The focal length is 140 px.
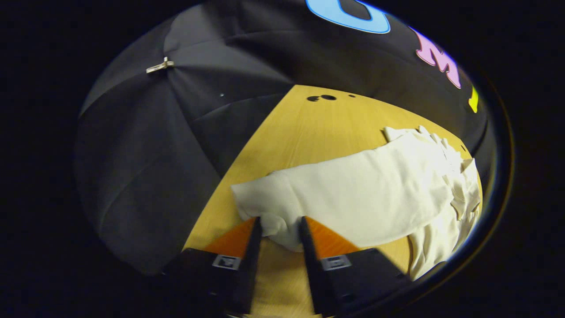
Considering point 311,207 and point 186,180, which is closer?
point 311,207

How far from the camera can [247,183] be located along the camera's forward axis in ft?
0.53

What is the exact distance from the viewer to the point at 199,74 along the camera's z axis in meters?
0.34

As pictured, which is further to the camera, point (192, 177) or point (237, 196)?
point (192, 177)

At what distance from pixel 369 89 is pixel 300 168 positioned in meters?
0.54

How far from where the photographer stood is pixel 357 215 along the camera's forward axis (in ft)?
0.45

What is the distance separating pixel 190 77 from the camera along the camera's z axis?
1.074ft

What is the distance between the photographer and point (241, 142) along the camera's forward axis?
603mm

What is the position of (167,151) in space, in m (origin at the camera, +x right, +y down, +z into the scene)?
(-0.370, -0.039, 0.348)

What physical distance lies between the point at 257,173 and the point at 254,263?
140 millimetres

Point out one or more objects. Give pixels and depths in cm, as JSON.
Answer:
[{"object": "outstretched sleeve", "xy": [265, 203], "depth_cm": 14.4}]

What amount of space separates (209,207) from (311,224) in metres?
0.12

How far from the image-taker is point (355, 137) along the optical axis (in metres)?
0.26

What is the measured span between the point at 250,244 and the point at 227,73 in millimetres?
560

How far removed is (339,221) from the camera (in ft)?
0.44

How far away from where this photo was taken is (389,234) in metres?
0.11

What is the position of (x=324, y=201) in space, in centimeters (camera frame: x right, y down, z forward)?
(4.8, 5.1, 15.1)

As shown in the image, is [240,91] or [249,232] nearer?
[249,232]
